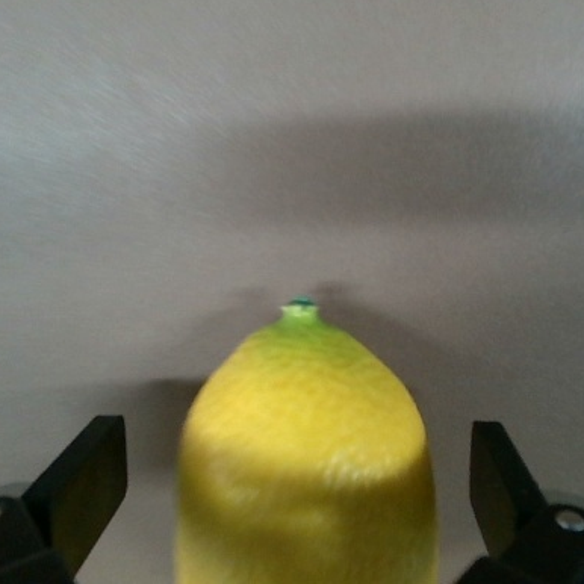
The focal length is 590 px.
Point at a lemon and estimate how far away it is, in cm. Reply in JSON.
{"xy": [306, 469], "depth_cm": 12.1}
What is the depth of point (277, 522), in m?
0.117
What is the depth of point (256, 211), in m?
0.161
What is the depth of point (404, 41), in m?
0.156
